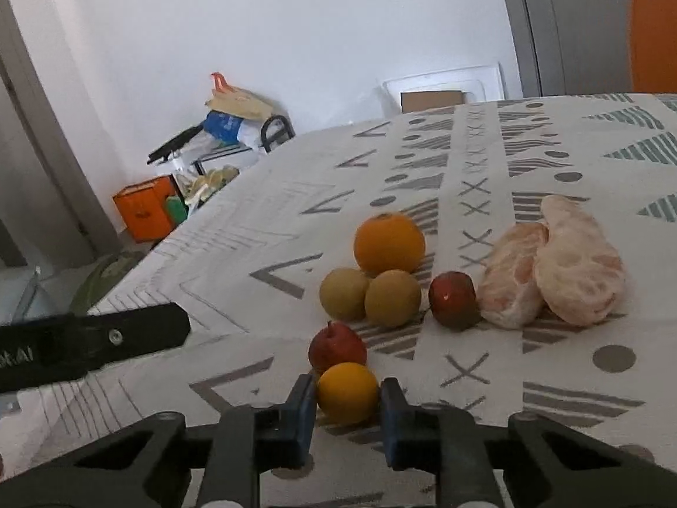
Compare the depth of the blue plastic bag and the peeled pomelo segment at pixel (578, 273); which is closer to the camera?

That's the peeled pomelo segment.

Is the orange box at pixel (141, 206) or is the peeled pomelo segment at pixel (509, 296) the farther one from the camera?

Probably the orange box.

